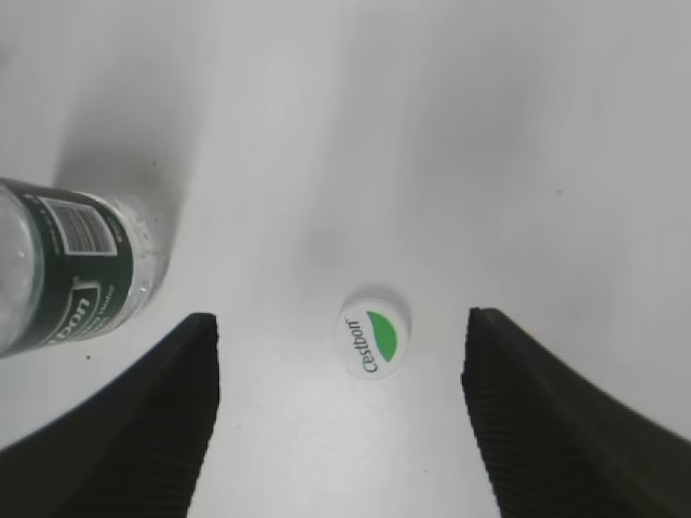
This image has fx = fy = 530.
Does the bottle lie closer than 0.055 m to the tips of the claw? No.
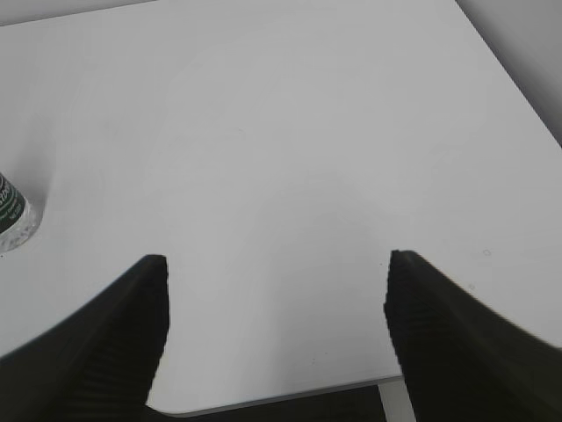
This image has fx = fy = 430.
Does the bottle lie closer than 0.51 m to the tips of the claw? Yes.
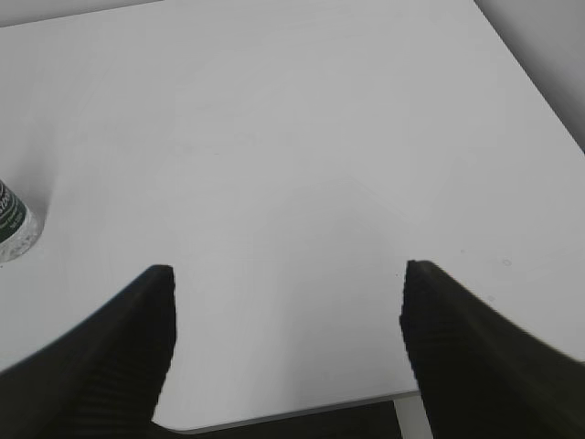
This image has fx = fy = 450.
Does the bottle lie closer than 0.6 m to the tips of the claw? Yes.
